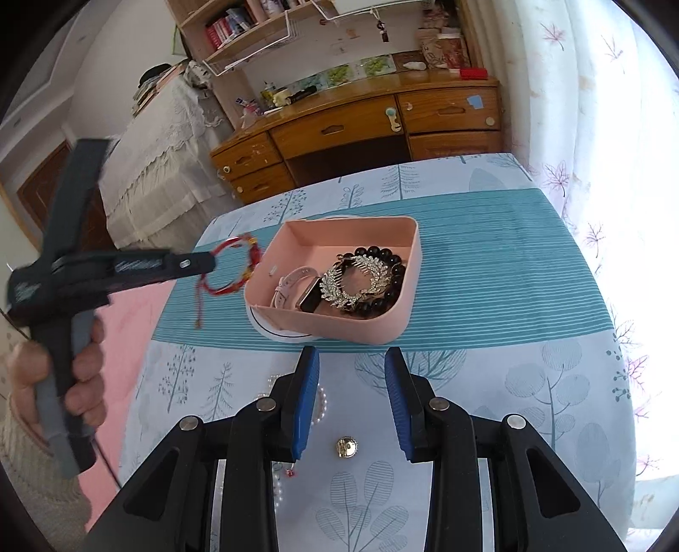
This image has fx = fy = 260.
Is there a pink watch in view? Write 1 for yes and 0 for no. 1
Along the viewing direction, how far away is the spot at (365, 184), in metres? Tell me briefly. Depth: 0.422 m.
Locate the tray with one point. (407, 297)
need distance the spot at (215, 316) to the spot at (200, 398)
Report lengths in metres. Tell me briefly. That's roughly 0.125 m.
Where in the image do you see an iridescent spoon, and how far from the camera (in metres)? I can't see the iridescent spoon here.
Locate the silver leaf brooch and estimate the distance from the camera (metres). (354, 282), 0.278 m
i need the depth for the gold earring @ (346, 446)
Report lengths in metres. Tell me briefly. 0.189 m, roughly.
